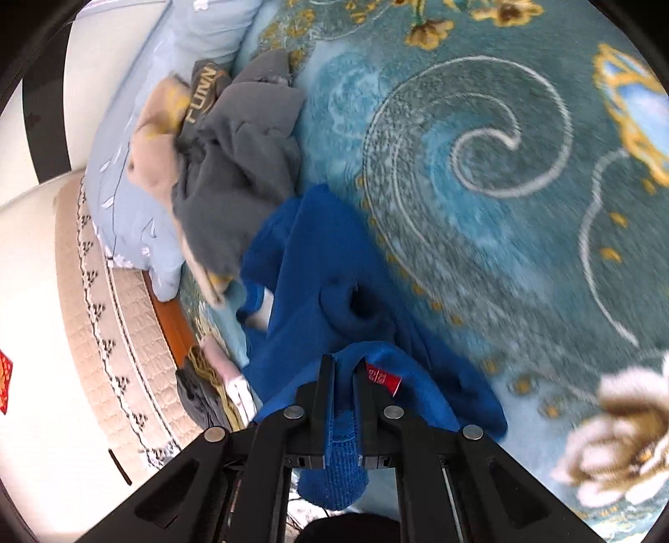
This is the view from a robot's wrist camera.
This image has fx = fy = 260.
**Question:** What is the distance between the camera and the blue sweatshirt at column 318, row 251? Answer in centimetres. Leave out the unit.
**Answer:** 18.3

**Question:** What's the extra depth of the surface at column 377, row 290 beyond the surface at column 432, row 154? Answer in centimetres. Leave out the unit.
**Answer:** 3.5

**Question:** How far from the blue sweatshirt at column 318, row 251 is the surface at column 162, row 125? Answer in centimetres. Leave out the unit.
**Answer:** 35.2

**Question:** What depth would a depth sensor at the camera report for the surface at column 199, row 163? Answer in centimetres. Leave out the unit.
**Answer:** 24.7

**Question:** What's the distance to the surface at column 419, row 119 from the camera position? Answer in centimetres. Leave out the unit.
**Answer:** 12.2

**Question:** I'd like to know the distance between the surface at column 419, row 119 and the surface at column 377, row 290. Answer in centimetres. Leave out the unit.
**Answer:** 11.2

